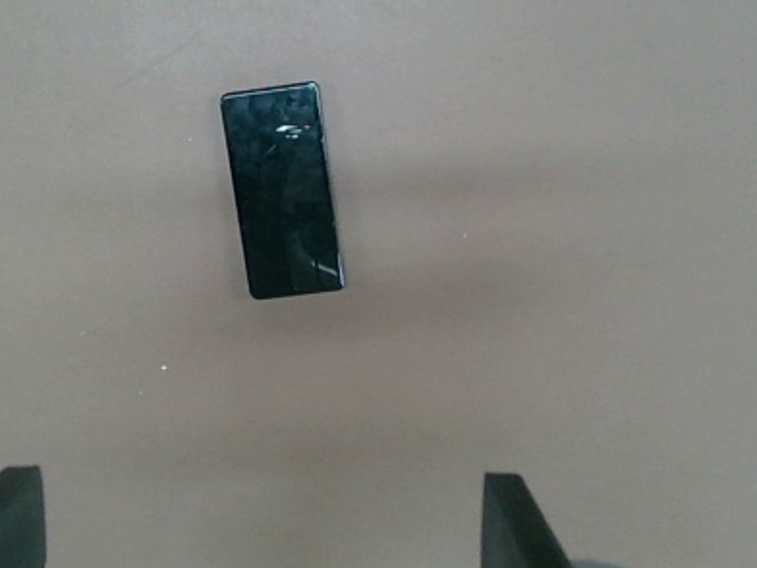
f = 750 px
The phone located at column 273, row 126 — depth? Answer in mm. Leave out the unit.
551
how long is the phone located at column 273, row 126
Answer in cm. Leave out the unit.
15.8
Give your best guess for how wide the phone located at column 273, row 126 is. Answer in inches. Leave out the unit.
2.7
